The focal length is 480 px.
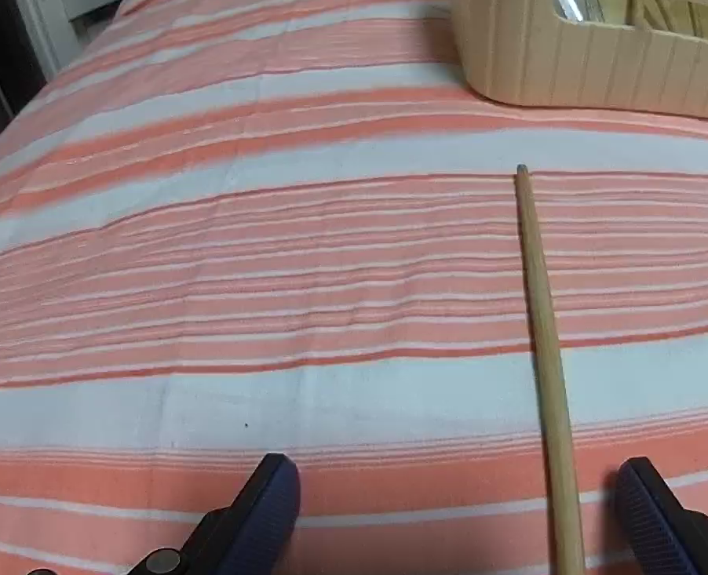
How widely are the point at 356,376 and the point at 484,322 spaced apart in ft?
0.133

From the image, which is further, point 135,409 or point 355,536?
point 135,409

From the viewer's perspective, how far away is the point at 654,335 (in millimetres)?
126

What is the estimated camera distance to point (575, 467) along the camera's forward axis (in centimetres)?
10.6

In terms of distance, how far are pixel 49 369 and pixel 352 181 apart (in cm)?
13.8

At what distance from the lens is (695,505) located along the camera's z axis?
0.091 metres

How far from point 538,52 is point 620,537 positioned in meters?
0.194

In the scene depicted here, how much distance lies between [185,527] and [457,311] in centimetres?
10.0

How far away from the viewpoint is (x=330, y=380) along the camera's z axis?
134mm

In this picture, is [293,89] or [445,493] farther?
[293,89]

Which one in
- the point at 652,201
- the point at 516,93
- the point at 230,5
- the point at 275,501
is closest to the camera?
the point at 275,501

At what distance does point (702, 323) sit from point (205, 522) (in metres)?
0.150

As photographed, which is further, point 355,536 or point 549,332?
point 549,332

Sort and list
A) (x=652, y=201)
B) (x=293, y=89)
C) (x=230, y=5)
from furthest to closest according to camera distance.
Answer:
(x=230, y=5) → (x=293, y=89) → (x=652, y=201)

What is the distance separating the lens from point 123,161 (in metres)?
0.233

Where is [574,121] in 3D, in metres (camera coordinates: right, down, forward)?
(0.098, -0.079, 0.199)

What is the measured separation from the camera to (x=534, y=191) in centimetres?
17.2

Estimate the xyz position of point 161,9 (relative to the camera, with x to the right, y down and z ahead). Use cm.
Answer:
(-23.2, -31.2, 45.4)

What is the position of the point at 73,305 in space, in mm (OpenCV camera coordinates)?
(-115, 4, 173)

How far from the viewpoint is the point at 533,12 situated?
0.175m

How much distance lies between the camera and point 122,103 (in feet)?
0.935

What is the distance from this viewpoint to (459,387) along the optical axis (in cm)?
12.6

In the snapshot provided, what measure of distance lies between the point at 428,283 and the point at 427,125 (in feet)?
0.301
